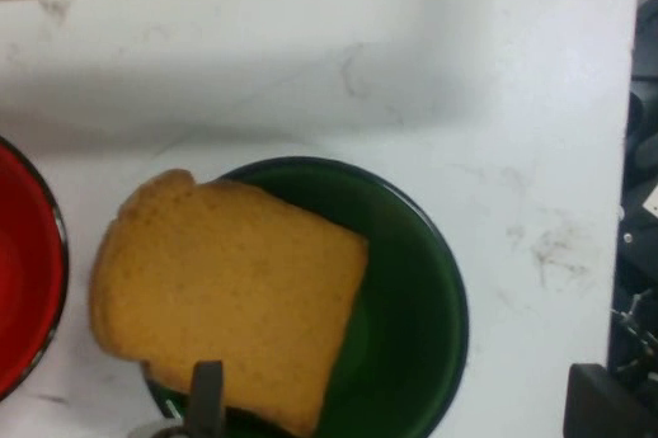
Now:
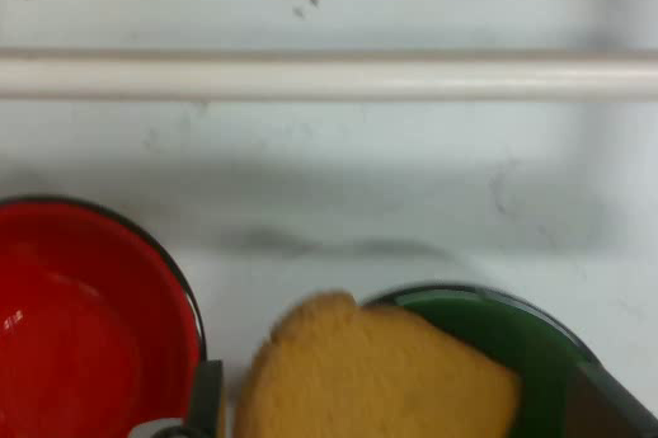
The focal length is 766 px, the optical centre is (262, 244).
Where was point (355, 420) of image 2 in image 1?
[205, 286]
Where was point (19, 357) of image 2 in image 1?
out of view
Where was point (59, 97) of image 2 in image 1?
out of view
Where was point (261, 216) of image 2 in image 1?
[124, 118]
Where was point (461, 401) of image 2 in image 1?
[310, 264]
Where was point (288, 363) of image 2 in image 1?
[134, 238]
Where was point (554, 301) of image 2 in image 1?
[402, 172]
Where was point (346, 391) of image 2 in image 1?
[193, 260]
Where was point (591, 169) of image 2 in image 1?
[431, 46]
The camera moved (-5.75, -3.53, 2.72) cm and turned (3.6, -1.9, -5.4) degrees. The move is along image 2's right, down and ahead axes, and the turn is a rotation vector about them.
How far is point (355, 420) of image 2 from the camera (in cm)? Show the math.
Match in image 1: (205, 286)
Lens distortion: small
Without the rotation = (205, 286) rotated by (-3.6, 1.9, 5.4) degrees = (224, 330)
Disparity in x = 224 − 355 = -131 px
Pixels from centre = 224 − 262 = -38 px
Depth = (focal length × move right − pixels from centre × move ahead) / disparity = (766 × (-5.75) − (-38) × 2.72) / (-131) = (-4404.5 − (-103.36)) / (-131) = -4301.14 / (-131) = 32.8 cm
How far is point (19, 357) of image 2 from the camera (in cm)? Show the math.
Match in image 1: out of view, so can't triangulate
Depth by eye ≈ 39.7 cm
